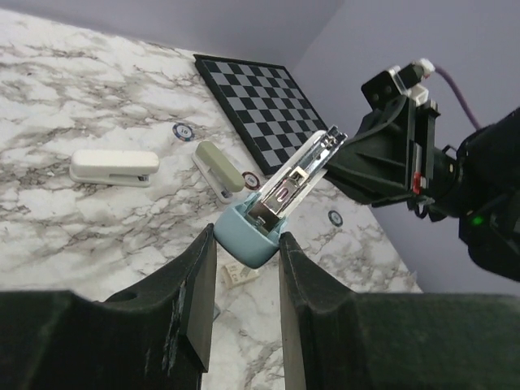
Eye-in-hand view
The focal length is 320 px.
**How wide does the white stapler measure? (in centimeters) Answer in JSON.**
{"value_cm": 4.7}

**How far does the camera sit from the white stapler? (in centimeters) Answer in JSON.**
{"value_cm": 39.9}

